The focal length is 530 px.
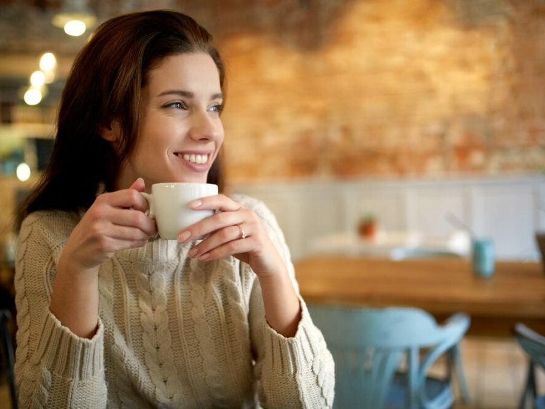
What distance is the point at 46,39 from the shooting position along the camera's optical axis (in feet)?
15.4

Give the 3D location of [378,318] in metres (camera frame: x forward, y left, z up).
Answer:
(1.56, -0.31, -0.34)

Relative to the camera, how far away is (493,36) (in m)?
4.46

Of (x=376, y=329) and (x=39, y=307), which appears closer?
(x=39, y=307)

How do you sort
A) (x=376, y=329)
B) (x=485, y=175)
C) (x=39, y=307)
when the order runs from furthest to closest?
1. (x=485, y=175)
2. (x=376, y=329)
3. (x=39, y=307)

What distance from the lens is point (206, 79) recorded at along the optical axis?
101cm

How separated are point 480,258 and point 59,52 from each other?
4044 millimetres

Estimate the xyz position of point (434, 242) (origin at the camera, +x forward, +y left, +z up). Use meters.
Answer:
(3.67, -1.12, -0.26)

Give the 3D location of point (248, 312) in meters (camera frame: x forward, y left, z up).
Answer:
(1.09, 0.05, -0.22)

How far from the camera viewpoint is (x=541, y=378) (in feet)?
10.00

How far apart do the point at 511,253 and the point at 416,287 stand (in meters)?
2.76

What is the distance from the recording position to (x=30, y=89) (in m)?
5.04

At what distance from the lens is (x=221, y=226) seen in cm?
81

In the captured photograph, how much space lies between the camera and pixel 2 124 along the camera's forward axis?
16.8ft

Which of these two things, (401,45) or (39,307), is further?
(401,45)

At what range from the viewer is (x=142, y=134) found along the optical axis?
3.27 ft

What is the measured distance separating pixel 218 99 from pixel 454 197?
3.97 meters

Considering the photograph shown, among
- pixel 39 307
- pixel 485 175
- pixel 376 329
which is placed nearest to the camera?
pixel 39 307

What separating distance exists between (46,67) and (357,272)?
11.4ft

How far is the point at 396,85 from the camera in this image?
15.8 ft

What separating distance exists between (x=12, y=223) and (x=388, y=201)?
13.2 feet

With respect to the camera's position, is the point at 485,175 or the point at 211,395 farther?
the point at 485,175

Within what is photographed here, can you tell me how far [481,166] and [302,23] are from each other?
2.17 meters
